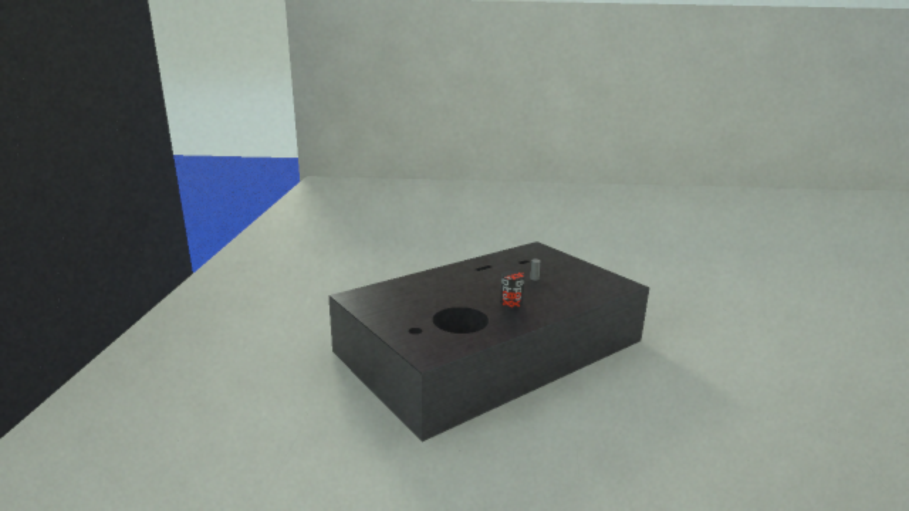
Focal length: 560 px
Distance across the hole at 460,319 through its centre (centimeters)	3.7
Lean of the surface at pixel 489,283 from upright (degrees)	90
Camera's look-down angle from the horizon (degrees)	21
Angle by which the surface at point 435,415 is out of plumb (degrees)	0
